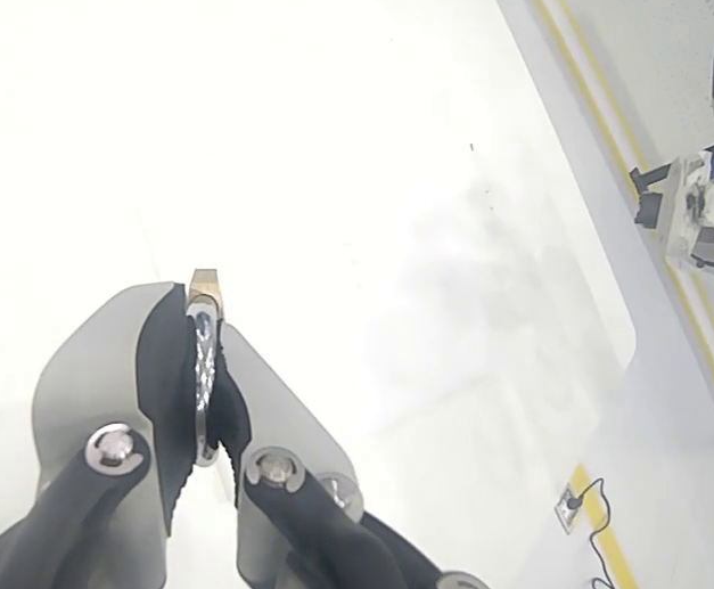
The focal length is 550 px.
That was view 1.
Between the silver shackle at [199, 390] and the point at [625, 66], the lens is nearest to the silver shackle at [199, 390].
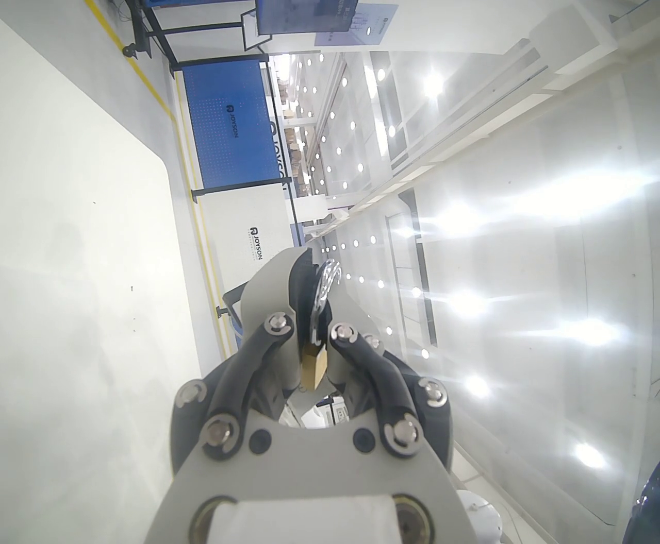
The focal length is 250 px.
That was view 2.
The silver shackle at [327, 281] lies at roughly 11.9 cm from the camera.
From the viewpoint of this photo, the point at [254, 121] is 289.3 cm away.
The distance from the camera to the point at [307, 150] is 558.4 cm.
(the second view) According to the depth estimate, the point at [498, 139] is 336.5 cm from the camera.
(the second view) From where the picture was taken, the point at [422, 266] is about 486.7 cm away.
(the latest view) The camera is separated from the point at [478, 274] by 395.0 cm.
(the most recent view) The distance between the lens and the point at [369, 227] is 585.4 cm.
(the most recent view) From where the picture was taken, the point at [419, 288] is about 502.6 cm away.
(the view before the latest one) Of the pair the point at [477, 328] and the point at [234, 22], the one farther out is the point at [477, 328].
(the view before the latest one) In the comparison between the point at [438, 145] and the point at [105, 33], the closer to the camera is the point at [105, 33].
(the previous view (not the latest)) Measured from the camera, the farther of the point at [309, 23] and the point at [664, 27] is the point at [664, 27].
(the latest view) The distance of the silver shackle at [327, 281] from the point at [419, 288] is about 531.7 cm.
